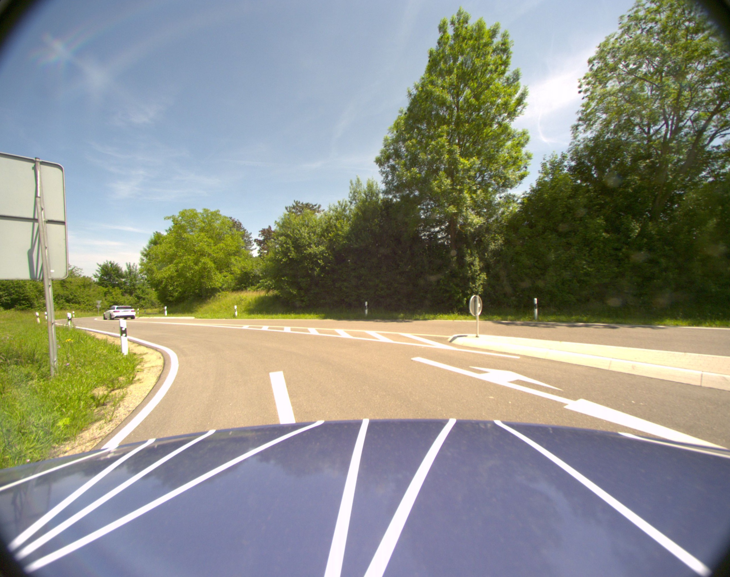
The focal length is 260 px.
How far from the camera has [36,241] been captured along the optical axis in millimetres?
5377

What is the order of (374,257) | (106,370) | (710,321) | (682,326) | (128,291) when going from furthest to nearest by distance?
1. (128,291)
2. (374,257)
3. (710,321)
4. (682,326)
5. (106,370)

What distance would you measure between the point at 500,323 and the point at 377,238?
9.86m

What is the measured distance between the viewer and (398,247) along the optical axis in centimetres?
1858

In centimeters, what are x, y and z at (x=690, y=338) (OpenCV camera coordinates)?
(963, 141, 761)

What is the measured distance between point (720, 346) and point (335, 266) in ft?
59.8

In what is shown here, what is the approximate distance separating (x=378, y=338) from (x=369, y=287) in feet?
33.3

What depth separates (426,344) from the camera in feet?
26.3

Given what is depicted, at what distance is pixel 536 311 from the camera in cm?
1426

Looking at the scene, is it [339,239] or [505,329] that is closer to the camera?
[505,329]

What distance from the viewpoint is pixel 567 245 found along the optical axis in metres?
13.7

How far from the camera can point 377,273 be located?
1937 cm

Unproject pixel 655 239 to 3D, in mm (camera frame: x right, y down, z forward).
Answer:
(12397, -2211, 10994)

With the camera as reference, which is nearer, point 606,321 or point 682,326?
point 682,326

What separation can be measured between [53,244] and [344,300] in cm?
1611

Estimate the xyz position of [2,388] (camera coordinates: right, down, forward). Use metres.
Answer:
(-6.81, 1.81, 4.80)

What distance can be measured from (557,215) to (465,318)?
7.32m

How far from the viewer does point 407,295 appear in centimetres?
1818

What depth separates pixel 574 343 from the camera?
7.79 meters

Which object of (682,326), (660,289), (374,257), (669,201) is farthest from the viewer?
(374,257)

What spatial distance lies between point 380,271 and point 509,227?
29.1 ft

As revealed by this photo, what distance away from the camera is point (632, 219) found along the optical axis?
11937mm

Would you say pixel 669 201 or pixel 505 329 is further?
pixel 669 201
